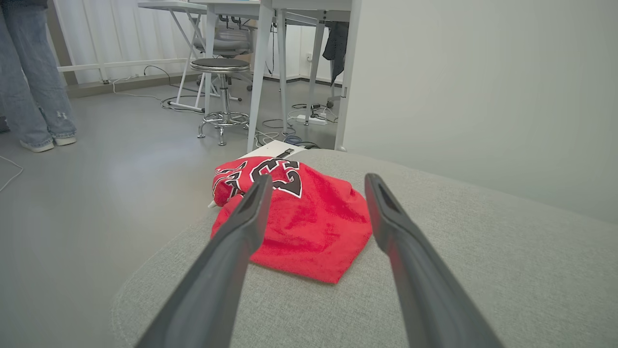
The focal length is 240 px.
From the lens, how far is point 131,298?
0.251 metres

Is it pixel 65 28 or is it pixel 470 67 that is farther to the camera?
pixel 65 28

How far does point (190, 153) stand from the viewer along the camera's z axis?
4.147 feet

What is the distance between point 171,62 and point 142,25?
43.1 cm

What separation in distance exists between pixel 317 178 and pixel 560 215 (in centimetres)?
42.2

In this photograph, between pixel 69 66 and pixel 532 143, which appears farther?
pixel 69 66

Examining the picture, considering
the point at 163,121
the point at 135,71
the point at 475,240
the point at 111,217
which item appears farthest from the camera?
the point at 135,71

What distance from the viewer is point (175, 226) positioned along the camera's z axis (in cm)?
81.1

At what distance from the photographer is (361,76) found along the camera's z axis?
0.724m

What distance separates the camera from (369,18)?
65.0 centimetres

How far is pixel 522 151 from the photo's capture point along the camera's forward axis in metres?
0.583

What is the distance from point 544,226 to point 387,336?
1.072ft

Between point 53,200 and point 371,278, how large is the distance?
4.021 feet

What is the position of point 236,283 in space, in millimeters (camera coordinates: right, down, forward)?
(-21, 34, 68)

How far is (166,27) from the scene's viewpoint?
2.487m

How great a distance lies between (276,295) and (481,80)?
66.6 cm

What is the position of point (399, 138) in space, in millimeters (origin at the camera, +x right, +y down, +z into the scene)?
(290, -87, 743)

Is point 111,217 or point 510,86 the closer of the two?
point 510,86

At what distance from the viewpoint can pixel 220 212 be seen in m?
0.311

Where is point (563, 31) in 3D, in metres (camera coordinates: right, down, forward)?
(0.537, -0.283, 0.458)

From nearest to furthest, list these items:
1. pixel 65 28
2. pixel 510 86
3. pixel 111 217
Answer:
pixel 510 86 → pixel 111 217 → pixel 65 28

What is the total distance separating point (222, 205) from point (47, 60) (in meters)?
1.355

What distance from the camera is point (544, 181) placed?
0.582 metres
